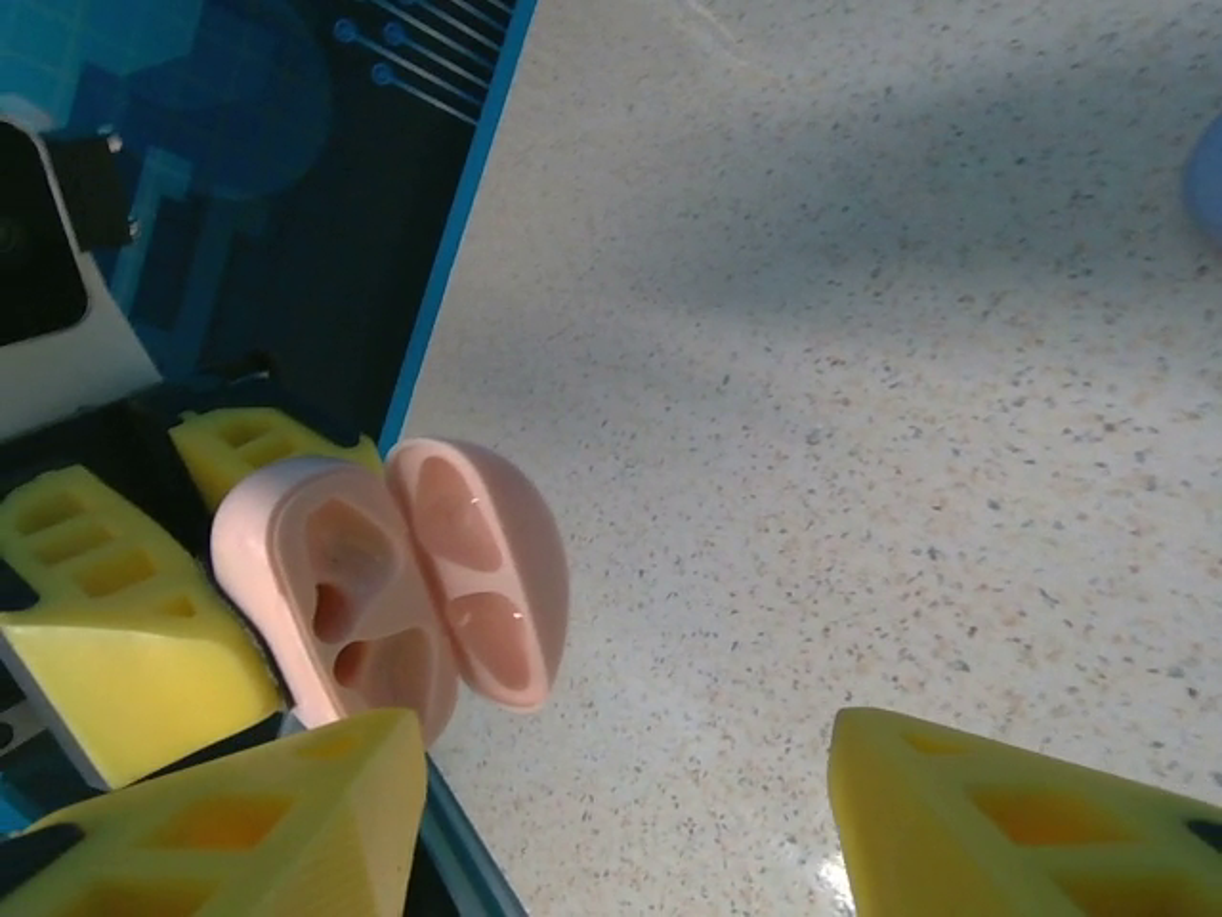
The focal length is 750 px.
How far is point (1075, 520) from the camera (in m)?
0.23
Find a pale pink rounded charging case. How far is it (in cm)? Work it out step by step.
Pixel: (388, 587)
Edge pixels: (249, 618), (565, 567)
Apparent size = √((565 − 249)² + (618 − 567)²) = 320 px
True size ≈ 4.7 cm
Distance = focal length × true size / apparent size = 750 × 4.7 / 320 = 11.0 cm
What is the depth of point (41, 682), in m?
0.11
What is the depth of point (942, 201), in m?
0.29
